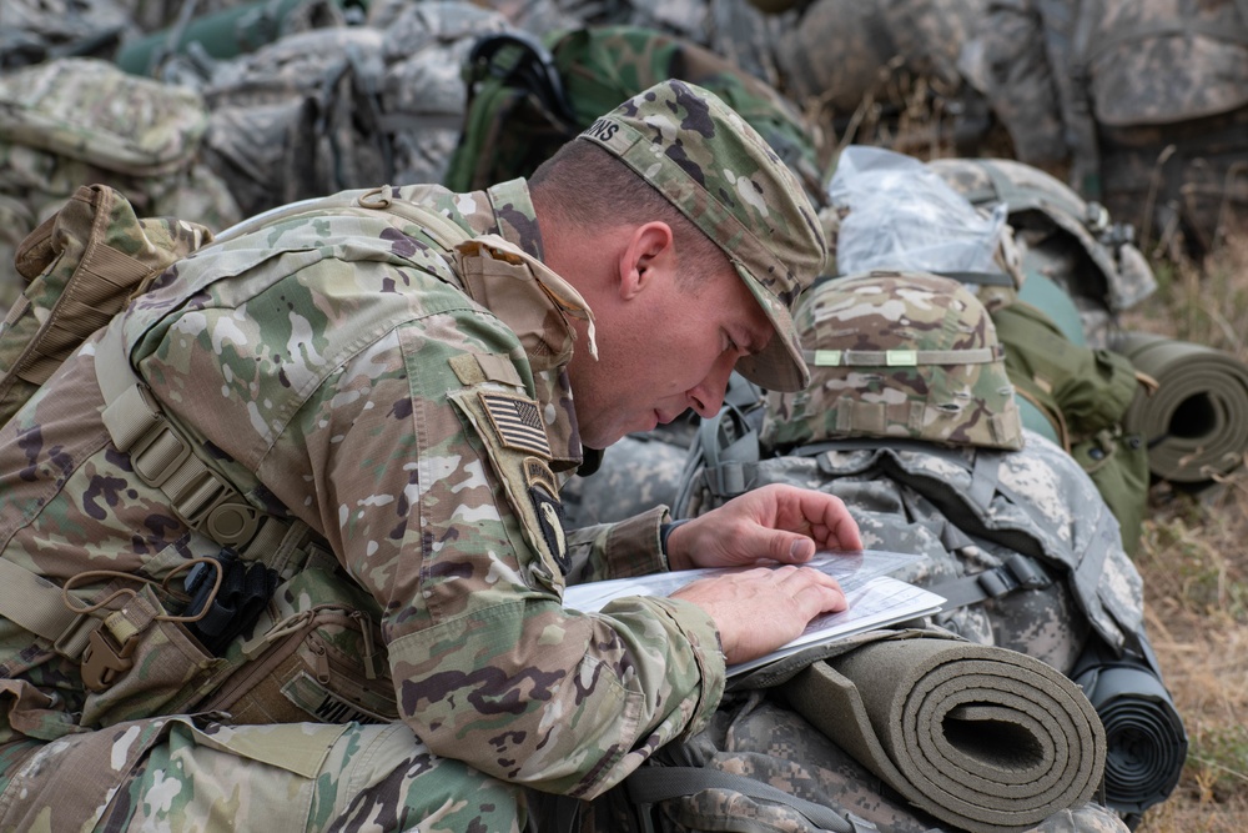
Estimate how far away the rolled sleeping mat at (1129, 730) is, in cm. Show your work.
Opposite edges: (1094, 637), (1141, 814)
Real size ≈ 40.4 cm
Apparent size = sqrt((1141 - 1094)^2 + (814 - 637)^2) = 183 px
Focal length ≈ 1220 px
Depth = focal length * real size / apparent size = 1220 * 40.4 / 183 = 269.3 cm
